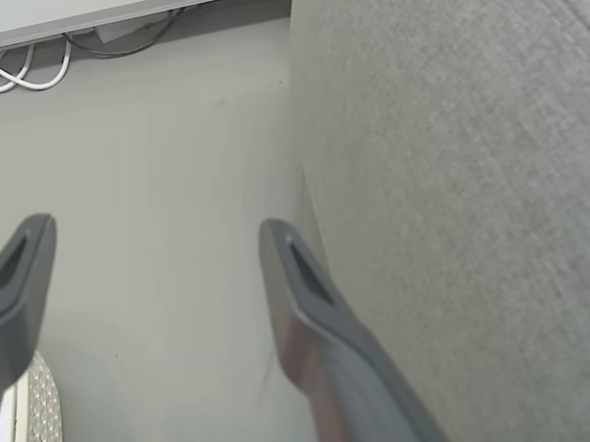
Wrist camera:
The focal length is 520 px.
[request] How far off is point [208, 62] from whoever took this picture (cm)? Just the number.
[reply] 65.6
[request] Can you tell how far point [359, 404] is from the camera (cm)? Just the number.
[reply] 7.1
[request] How far is point [552, 311] from where the picture was taken (cm)? Just the number.
[reply] 13.6
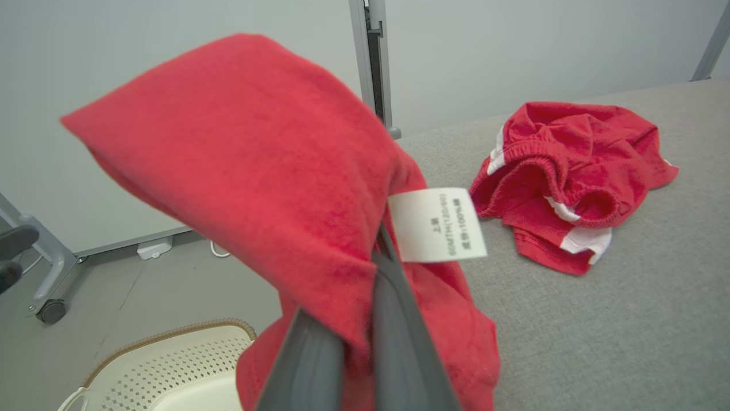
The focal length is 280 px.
[request] How far off is point [636, 391] from whoever took this picture (cm)? Just the number.
[reply] 16.6
[request] Can you tell how far point [108, 198] is from the camera (cm)? Just the number.
[reply] 70.9
[request] How far is point [531, 140] from where the picture was taken (cm)? Just the number.
[reply] 23.6
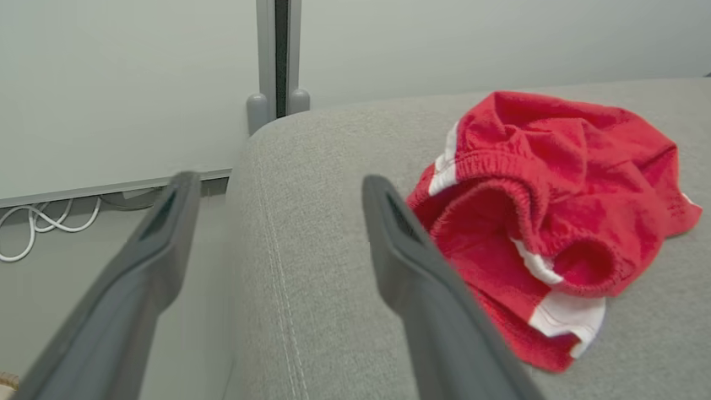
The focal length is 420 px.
[request] How far off is point [39, 76] from whoever took this picture (cm)? Just the number.
[reply] 55.6
[request] Can you tell how far point [566, 246] is from the camera (cm)? Just the number.
[reply] 25.4
[request] How far is point [358, 116] from where the picture was taken (cm)? Just the number.
[reply] 45.3
